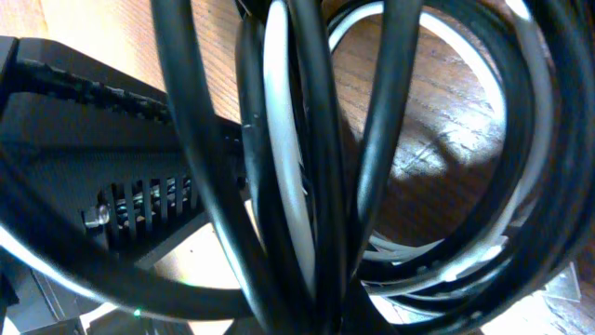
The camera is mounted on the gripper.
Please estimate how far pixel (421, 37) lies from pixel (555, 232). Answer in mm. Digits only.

55

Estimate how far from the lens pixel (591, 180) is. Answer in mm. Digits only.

60

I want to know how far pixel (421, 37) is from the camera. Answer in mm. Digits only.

78

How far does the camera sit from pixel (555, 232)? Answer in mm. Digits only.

65

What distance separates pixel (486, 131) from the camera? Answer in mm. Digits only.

72

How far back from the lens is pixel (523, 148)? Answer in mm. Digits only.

65

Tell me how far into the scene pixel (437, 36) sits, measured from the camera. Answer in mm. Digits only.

75

